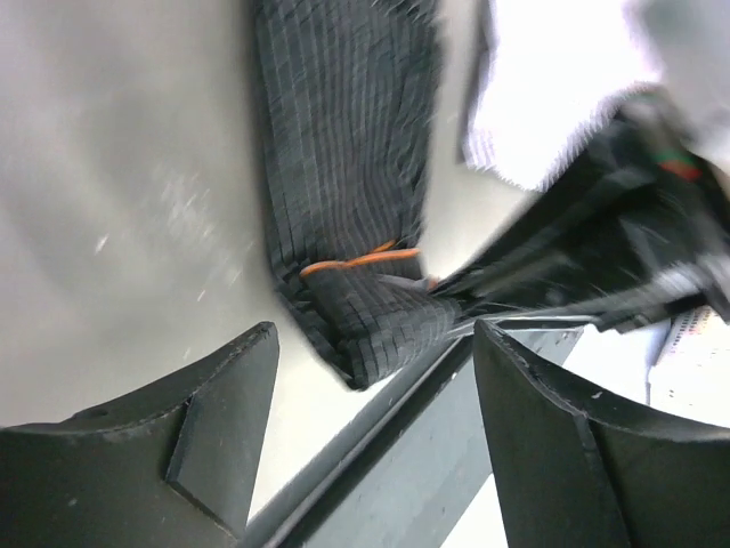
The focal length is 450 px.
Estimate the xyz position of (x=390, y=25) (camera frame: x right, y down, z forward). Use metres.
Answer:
(0.009, -0.113, 0.201)

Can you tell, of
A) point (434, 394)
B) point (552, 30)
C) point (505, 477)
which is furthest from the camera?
point (552, 30)

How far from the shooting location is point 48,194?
133 millimetres

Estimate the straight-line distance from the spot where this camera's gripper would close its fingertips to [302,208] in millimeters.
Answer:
70

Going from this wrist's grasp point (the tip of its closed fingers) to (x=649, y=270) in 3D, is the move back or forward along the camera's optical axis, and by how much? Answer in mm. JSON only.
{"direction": "back", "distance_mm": 24}

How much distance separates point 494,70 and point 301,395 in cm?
22.4

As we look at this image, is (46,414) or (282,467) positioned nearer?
(46,414)

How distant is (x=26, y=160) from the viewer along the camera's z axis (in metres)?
0.128

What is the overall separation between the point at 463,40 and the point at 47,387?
266 mm

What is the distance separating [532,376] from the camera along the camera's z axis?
0.096m

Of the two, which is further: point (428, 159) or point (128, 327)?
point (428, 159)

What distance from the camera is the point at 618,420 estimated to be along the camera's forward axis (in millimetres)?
69

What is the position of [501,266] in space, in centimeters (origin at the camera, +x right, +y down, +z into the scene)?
(5.3, -0.3, 18.1)

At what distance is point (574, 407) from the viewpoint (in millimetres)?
78

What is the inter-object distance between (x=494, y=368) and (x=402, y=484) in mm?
196

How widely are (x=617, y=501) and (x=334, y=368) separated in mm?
124

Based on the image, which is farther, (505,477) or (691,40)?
(505,477)

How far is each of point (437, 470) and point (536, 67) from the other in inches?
11.63

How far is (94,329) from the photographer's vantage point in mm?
148

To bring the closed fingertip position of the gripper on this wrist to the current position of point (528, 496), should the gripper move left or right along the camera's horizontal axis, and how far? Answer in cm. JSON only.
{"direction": "right", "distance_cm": 3.3}

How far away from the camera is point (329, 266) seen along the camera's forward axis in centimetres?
18.6

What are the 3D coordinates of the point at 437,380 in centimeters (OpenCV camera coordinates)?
(4.6, 7.3, 30.7)

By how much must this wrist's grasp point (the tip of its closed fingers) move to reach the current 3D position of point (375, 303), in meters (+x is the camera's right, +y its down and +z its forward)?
(0.001, -0.008, 0.030)

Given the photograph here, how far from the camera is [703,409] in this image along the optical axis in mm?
701

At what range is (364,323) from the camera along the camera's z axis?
17.2cm

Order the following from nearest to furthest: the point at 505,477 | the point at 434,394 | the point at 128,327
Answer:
the point at 505,477
the point at 128,327
the point at 434,394

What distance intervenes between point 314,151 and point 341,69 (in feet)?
0.121
